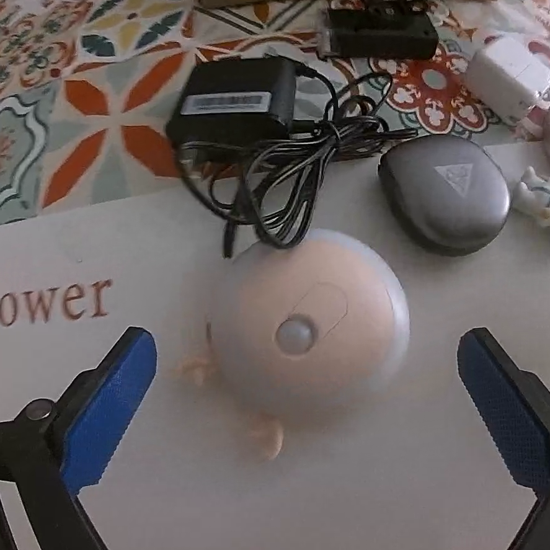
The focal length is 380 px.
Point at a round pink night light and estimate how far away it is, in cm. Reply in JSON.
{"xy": [310, 330], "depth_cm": 11.6}
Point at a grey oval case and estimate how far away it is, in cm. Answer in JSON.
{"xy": [444, 197], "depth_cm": 14.4}
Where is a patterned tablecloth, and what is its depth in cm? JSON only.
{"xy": [0, 150], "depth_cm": 17.6}
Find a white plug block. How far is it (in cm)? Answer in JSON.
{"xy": [512, 73], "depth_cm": 17.3}
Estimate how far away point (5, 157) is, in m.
0.17
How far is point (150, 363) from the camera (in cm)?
10.6
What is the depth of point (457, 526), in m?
0.12
